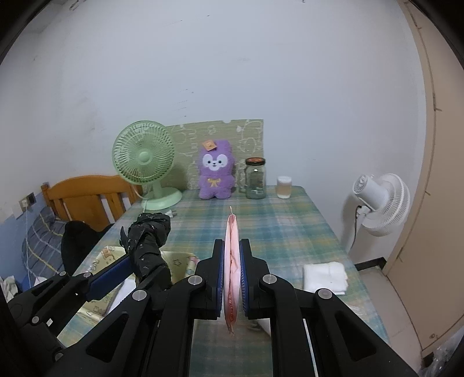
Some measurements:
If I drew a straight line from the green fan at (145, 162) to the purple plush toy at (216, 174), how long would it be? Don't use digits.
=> twenty-six centimetres
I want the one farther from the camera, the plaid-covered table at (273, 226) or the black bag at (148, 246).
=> the plaid-covered table
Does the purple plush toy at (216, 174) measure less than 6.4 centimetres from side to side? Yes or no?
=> no
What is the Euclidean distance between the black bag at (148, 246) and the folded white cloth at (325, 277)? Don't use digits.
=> thirty-two centimetres
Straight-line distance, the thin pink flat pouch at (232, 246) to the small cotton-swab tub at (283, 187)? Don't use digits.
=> fifty-six centimetres
